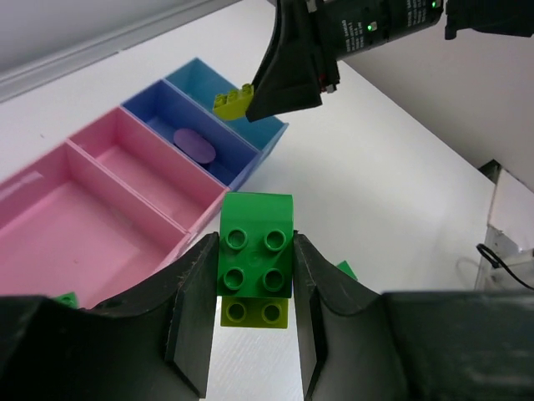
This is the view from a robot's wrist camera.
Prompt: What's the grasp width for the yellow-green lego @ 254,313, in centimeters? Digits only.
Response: 1.3

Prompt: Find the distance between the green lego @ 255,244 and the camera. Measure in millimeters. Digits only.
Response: 140

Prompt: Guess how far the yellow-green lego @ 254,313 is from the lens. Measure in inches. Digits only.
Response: 5.6

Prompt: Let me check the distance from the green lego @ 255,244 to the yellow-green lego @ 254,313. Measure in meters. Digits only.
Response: 0.031

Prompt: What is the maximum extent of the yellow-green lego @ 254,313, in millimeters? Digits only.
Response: 29

